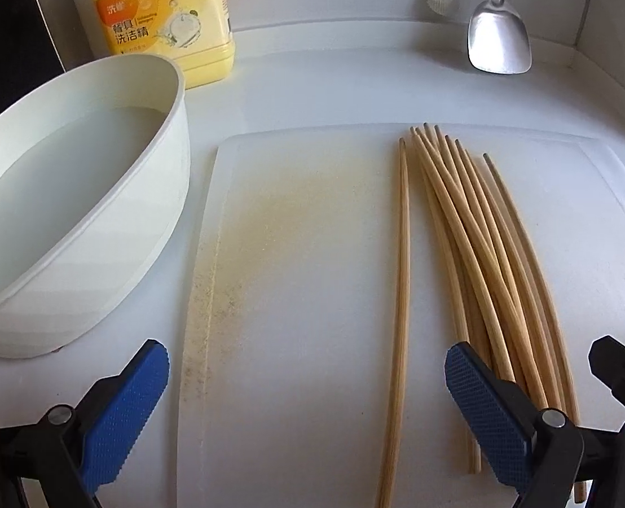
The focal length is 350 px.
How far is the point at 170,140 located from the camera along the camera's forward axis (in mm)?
171

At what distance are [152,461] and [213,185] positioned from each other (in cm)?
17.8

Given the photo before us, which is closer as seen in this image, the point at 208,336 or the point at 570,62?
the point at 208,336

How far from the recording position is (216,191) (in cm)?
22.7

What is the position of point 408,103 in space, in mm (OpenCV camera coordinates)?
(92, -142, 298)

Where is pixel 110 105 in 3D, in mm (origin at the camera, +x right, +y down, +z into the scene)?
(-204, -150, 284)

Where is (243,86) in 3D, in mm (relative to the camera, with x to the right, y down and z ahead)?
(-73, -177, 332)

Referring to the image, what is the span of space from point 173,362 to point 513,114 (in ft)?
1.205

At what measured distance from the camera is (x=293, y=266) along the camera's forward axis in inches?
7.43

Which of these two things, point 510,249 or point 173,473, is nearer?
point 173,473

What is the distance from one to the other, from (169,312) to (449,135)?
0.797ft

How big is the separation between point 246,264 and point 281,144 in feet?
0.356

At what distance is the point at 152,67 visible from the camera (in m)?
0.238

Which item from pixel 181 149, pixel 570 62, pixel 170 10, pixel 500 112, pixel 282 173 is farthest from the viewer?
pixel 570 62

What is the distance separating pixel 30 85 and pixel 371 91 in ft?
1.333

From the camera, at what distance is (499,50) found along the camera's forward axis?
0.318 meters

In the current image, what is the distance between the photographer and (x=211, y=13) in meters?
0.277

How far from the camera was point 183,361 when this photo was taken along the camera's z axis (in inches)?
6.34

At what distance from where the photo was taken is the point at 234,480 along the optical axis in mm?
127

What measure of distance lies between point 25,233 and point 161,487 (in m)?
0.209

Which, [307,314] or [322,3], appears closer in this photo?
[307,314]

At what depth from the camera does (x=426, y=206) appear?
0.684ft

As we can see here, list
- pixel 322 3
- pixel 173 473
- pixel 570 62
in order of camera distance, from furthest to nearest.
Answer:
pixel 570 62 → pixel 322 3 → pixel 173 473
